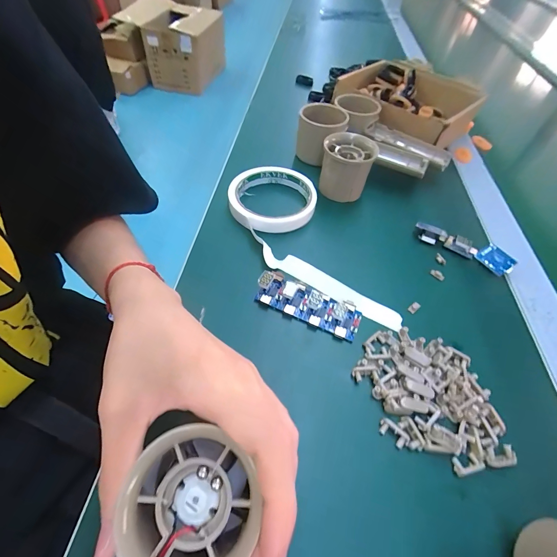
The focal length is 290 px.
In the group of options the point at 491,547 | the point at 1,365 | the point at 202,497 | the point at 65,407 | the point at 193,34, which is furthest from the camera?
the point at 193,34

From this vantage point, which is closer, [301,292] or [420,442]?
[420,442]

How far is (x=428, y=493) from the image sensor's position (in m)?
0.178

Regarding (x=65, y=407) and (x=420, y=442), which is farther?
(x=65, y=407)

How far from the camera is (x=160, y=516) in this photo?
0.122 meters

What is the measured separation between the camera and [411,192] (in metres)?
0.337

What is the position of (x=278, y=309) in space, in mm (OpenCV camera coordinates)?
(0, 26, 244)

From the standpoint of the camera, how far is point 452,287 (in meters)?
0.316

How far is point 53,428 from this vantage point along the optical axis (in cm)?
25.6

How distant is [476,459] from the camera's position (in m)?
0.183

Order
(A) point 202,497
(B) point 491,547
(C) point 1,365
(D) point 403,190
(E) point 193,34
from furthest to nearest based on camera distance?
(E) point 193,34, (D) point 403,190, (C) point 1,365, (B) point 491,547, (A) point 202,497

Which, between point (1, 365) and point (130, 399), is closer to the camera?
point (130, 399)

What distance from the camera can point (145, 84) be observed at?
183.4 cm

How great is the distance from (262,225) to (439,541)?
256 millimetres

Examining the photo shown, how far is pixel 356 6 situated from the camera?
828 millimetres

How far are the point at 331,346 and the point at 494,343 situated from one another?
0.194 metres

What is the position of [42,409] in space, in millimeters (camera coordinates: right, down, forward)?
(-206, 114, 257)

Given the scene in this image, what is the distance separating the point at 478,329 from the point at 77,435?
40.3cm

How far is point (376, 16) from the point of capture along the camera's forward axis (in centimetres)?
79.5

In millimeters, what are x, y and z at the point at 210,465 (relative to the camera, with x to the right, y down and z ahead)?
(-30, 83, 131)

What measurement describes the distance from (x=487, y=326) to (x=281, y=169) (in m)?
0.277

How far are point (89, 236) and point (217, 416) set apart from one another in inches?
9.18
